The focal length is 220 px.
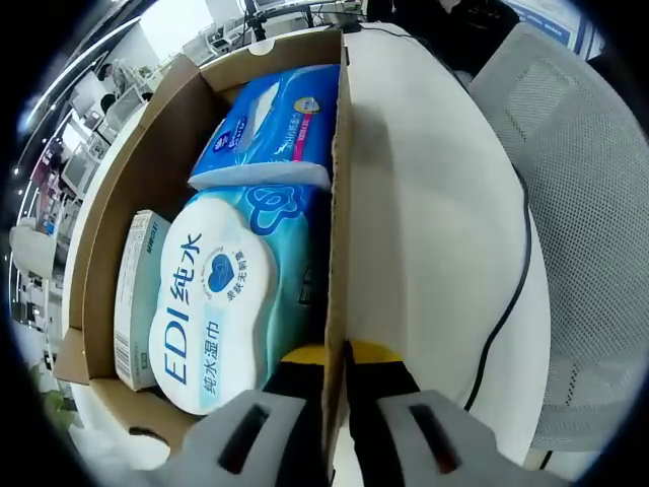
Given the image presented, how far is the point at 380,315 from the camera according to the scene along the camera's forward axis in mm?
121

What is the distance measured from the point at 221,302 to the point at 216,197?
53 mm

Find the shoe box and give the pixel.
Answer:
(338, 152)

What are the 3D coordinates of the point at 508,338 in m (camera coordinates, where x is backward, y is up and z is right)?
(-0.101, -0.063, 0.118)

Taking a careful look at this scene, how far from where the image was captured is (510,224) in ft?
0.419

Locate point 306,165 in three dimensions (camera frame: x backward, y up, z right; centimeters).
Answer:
(-9.8, 3.9, -1.5)

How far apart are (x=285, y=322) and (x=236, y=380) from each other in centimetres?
3.3

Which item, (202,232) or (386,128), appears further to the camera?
(386,128)

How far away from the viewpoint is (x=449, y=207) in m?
0.138

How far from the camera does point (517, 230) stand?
4.93 inches

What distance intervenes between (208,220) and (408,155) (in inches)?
5.93

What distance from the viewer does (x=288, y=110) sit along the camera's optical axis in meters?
0.111

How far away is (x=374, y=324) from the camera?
119 mm

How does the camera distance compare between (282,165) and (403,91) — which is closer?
(282,165)

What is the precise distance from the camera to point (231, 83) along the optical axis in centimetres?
15.2

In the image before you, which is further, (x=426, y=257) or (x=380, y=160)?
(x=380, y=160)

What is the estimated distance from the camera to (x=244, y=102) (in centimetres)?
13.0

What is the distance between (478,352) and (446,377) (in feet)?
0.087
